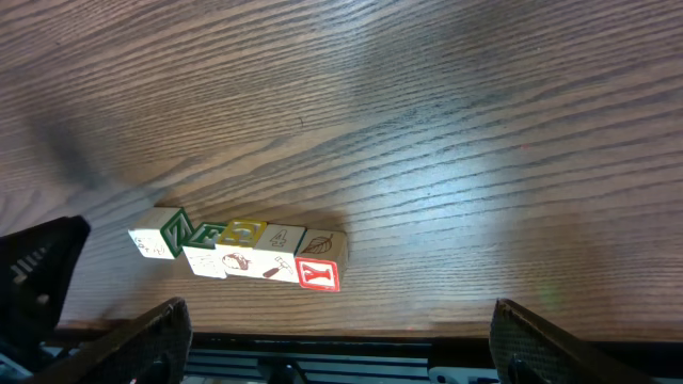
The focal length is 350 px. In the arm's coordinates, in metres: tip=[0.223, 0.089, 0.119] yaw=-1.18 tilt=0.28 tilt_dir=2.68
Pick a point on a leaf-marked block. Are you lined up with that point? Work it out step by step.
Leaf-marked block: at (160, 233)
Spot straight below the gripper: (387, 126)
Error right in the picture ≈ -0.160 m
Error up in the picture ≈ -0.093 m
Picture right, in the arm's axes = (cos(yaw), sin(yaw)) = (cos(-1.18), sin(-1.18)) = (0.381, -0.925)
Picture up, in the arm's axes = (-sin(yaw), cos(yaw)) = (0.925, 0.381)
Move = error right * picture right + error up * picture up = -0.160 * (0.381, -0.925) + (-0.093) * (0.925, 0.381) = (-0.147, 0.113) m
Goal = tip + move = (0.223, 0.089) + (-0.147, 0.113) = (0.076, 0.202) m
Distance to move = sqrt((-0.147)^2 + 0.113^2) = 0.185 m
Lined up (within 0.02 m)? 0.185 >= 0.02, so no
